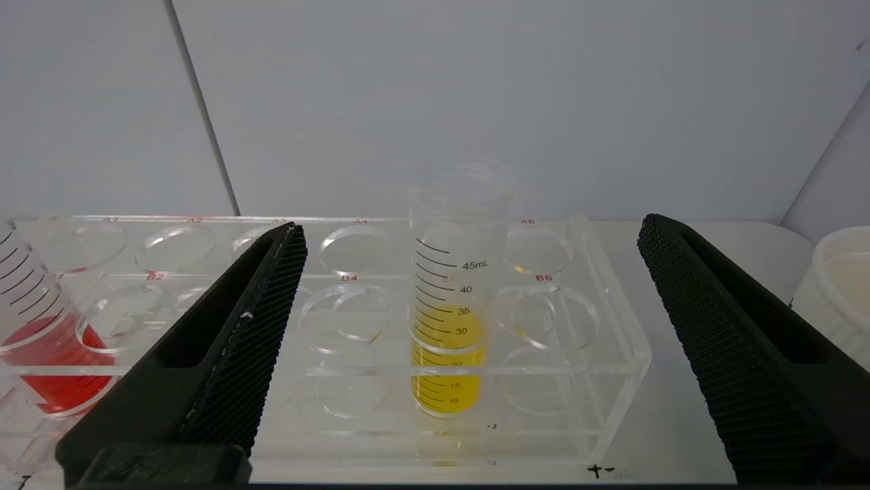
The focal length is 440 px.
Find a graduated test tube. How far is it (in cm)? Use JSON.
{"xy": [460, 191], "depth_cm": 30.6}
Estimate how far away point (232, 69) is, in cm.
25.0
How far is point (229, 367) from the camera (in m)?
0.08
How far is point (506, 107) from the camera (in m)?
0.27
